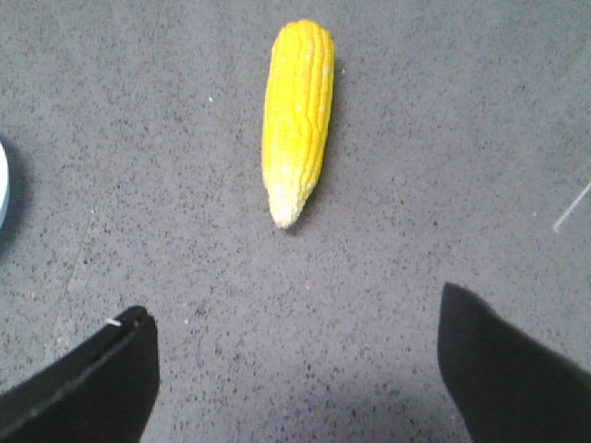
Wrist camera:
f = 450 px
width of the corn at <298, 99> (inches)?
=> My estimate is 1.8 inches.
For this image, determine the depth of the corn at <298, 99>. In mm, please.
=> Estimated at 323 millimetres.
